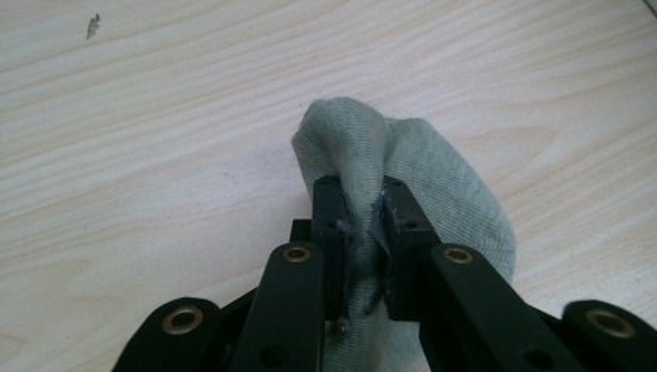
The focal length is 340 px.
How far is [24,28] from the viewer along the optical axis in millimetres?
178

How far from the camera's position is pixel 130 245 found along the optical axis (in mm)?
143

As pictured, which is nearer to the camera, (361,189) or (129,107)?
(361,189)

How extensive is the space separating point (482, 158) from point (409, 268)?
0.09m

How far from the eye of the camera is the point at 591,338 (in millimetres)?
53

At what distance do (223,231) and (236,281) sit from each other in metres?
0.02

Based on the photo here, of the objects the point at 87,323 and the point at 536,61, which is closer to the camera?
the point at 87,323

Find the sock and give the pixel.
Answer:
(434, 166)

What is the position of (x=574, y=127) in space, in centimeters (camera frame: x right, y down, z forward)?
(11.2, -2.7, 15.2)

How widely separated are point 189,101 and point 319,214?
0.363 feet

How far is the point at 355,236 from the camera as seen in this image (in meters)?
0.09

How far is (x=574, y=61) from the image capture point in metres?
0.16

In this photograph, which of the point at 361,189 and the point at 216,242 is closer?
the point at 361,189

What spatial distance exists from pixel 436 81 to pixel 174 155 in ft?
0.42

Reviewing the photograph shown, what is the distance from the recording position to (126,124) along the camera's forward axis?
0.524ft

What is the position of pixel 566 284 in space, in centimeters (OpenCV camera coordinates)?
(9.5, 3.9, 13.4)

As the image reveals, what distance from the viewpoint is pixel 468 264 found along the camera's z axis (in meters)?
0.07

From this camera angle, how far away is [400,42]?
0.551 feet
